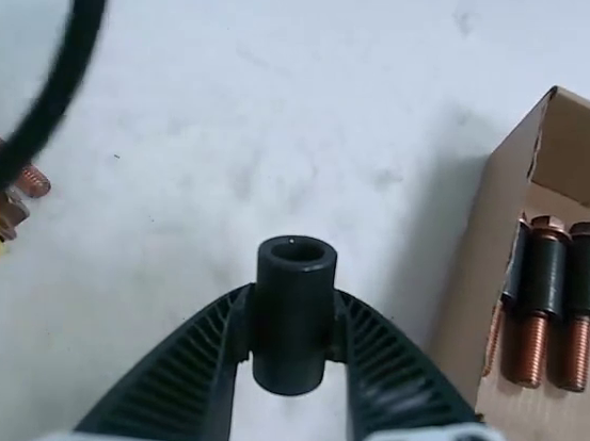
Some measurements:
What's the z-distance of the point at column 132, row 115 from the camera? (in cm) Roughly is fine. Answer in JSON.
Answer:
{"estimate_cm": 22}
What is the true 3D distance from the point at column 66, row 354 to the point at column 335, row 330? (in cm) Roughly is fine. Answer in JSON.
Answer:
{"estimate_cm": 10}
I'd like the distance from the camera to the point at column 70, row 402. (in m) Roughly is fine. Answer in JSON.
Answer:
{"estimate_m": 0.16}
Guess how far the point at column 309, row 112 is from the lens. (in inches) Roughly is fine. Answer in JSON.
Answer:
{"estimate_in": 10}
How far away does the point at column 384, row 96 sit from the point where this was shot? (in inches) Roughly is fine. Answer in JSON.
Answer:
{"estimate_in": 10}
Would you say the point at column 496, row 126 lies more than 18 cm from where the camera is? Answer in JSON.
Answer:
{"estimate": true}
